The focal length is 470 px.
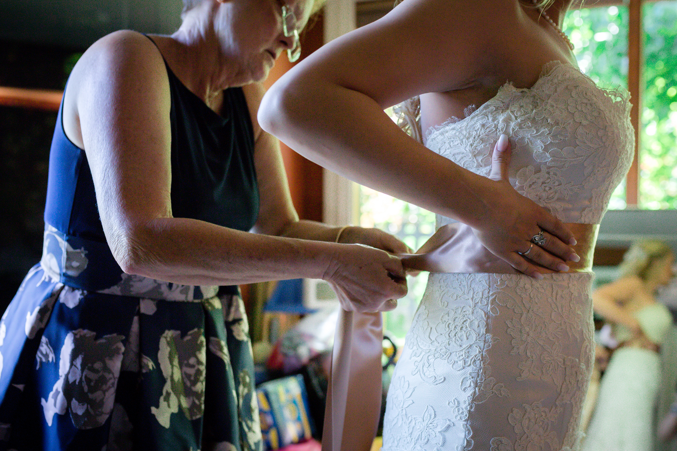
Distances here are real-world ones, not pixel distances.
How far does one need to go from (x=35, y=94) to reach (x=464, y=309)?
1.69 meters

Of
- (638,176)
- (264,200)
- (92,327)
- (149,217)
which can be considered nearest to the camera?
(149,217)

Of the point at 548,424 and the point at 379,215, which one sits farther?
the point at 379,215

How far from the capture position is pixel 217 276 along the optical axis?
729 millimetres

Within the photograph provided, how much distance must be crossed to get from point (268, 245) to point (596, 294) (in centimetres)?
276

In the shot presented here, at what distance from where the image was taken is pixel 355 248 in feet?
2.63

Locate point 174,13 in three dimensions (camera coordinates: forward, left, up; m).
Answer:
(2.13, 0.74, 0.96)

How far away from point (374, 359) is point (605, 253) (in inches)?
105

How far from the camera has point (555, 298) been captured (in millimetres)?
764

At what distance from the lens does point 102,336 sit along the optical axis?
82 centimetres

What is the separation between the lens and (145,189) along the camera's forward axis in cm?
70

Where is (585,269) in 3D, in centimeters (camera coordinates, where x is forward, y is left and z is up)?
(81, -42, -8)

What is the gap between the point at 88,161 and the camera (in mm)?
759

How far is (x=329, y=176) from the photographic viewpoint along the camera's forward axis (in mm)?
3961

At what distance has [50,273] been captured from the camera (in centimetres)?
88

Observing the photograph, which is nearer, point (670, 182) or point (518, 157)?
point (518, 157)

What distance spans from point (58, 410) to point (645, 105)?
13.9 ft

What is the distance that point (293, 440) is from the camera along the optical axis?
285 cm

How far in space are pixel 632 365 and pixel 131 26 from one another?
3155mm

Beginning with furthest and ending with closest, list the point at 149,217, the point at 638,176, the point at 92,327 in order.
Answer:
the point at 638,176, the point at 92,327, the point at 149,217

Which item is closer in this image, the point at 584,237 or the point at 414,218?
the point at 584,237

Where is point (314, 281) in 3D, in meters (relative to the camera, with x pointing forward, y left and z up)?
(3.42, 0.17, -0.41)

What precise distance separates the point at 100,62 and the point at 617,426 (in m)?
3.15
